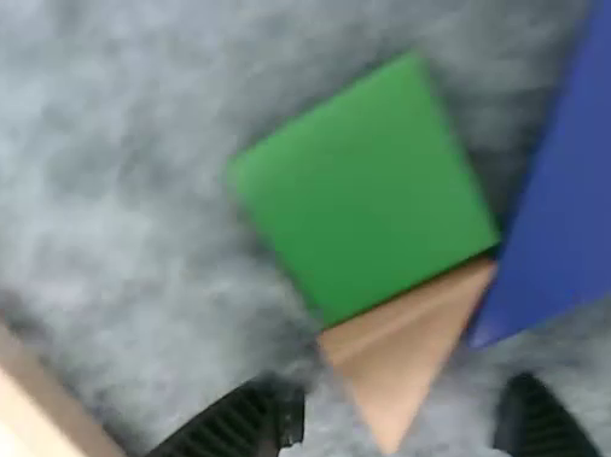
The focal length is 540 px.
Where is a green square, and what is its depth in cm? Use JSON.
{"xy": [361, 192], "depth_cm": 9.0}
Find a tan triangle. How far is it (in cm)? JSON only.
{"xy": [390, 350], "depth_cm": 10.4}
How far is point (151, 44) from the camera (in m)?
0.091
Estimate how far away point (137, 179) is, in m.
0.101
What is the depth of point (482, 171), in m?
0.098
